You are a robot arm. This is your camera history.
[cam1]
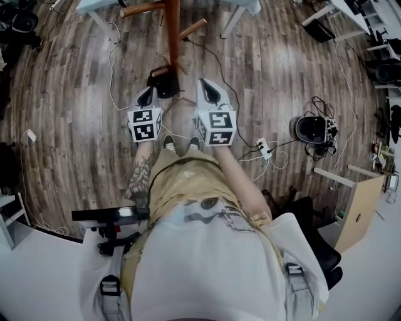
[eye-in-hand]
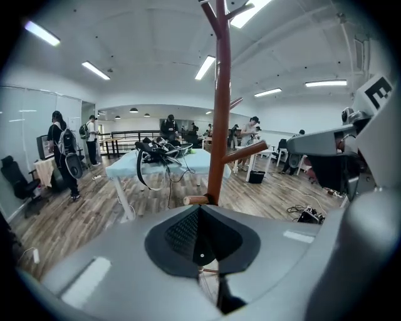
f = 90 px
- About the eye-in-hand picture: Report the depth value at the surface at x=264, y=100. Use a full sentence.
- In camera coordinates, the surface at x=264, y=100 has a depth of 12.6 feet.
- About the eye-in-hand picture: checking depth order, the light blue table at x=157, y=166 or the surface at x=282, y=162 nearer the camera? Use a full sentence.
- In the comparison between the light blue table at x=157, y=166 and the surface at x=282, y=162, the closer to the camera is the light blue table at x=157, y=166.
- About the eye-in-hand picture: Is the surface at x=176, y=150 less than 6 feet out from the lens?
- Yep
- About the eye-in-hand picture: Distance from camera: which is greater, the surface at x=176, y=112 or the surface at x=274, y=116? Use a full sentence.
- Looking at the surface at x=176, y=112 and the surface at x=274, y=116, the one further back is the surface at x=176, y=112.
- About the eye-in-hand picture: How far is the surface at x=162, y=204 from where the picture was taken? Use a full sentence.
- Relative to the camera, the surface at x=162, y=204 sits at a depth of 4.3 feet.
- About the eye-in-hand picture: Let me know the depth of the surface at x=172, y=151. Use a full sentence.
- From the look of it, the surface at x=172, y=151 is 2.9 feet from the camera.
